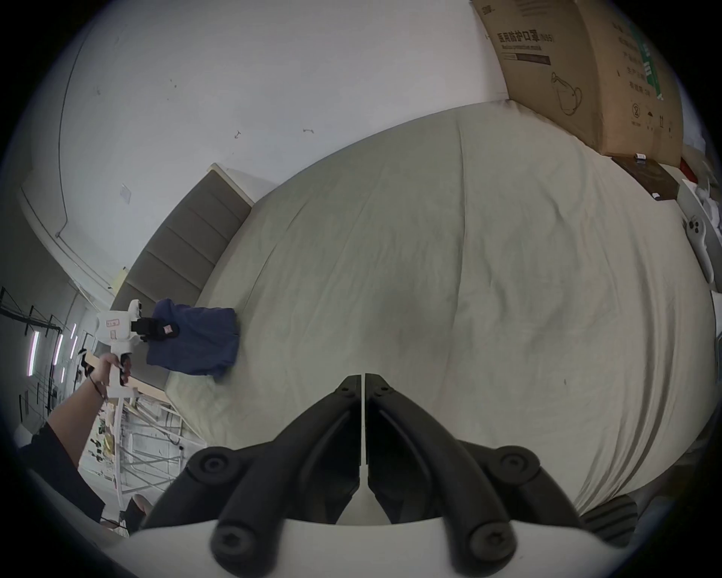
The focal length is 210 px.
Order the surface at (247, 201) and the surface at (416, 238) by distance to the camera: which is closest? Answer: The surface at (416, 238)
How far does the camera sit from the surface at (496, 227)? Answer: About 0.263 m
Where along the depth axis is the surface at (440, 346), counting from the camera? Answer: About 0.222 m
Is the surface at (401, 304) less than 0.13 m away from where the picture was taken? Answer: No
In this picture, how far from the camera is the surface at (517, 311)? Answer: About 0.196 m
The surface at (406, 332) is how far from the camera? Answer: About 0.251 m
The surface at (440, 346) from the surface at (406, 332), distance? Answer: About 0.046 m
